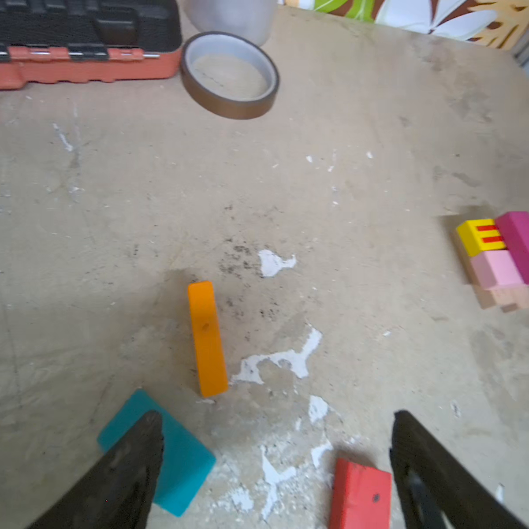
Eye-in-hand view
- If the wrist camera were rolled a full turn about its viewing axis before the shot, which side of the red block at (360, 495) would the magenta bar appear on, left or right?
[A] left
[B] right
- B
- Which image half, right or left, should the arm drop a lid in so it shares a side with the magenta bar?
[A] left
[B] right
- B
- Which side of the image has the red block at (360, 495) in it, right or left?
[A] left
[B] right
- B
